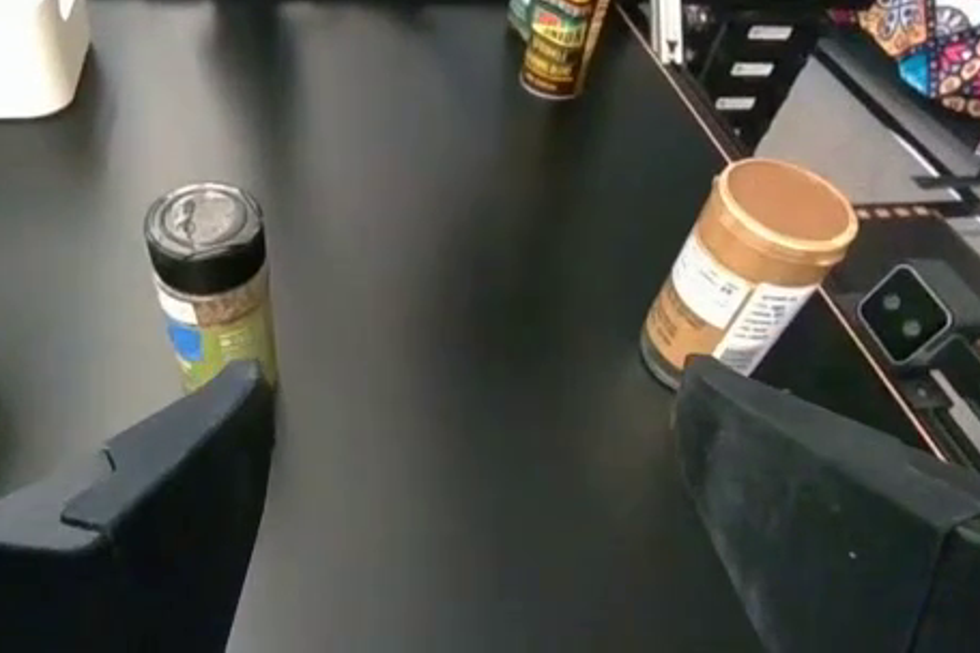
What is the remaining forward travel for the fingers to reach the tan-topped jar near (748, 267)? In meters, please. Answer: Around 0.181 meters
The tan-topped jar near (748, 267), relative to the gripper: left side or right side? Answer: Right
Where is the dark-grey-topped jar near (209, 278) left-right relative to the gripper fingers, and how far? In meters, please. Answer: Left 0.084 meters
If the gripper moves 0.2 meters in the direction it points, is it still short of the dark-grey-topped jar near (209, 278), or not? Yes or no? Answer: No
